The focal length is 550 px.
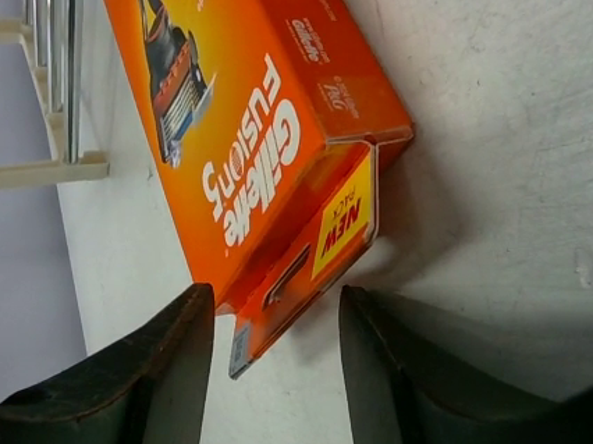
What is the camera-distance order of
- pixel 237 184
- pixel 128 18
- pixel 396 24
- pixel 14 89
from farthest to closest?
1. pixel 14 89
2. pixel 128 18
3. pixel 237 184
4. pixel 396 24

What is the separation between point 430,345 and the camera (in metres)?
0.098

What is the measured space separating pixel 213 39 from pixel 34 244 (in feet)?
1.999

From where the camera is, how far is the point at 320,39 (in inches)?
4.90

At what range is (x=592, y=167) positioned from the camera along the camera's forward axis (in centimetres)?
8.9

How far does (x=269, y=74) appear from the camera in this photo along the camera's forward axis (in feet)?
0.410

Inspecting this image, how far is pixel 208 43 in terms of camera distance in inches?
6.07

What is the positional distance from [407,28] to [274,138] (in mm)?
38

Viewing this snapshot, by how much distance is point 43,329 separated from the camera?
66.3 cm

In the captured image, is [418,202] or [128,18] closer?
[418,202]

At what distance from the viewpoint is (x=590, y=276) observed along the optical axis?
0.302ft

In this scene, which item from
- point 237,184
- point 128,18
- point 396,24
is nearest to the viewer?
point 396,24

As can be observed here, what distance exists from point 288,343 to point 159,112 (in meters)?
0.095

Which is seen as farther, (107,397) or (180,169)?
(180,169)

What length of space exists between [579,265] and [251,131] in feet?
0.265

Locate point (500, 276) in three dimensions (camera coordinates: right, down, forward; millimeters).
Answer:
(40, 11, 108)

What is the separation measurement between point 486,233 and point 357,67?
4.6cm

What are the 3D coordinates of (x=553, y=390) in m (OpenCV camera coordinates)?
(0.047, 0.031, 0.102)

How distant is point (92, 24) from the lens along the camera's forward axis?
378mm

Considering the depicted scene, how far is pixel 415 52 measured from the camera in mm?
119

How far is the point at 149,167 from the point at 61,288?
1.459 feet

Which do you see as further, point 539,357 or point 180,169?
point 180,169

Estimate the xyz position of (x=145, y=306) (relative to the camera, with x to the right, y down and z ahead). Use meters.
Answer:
(-0.101, 0.057, 0.365)
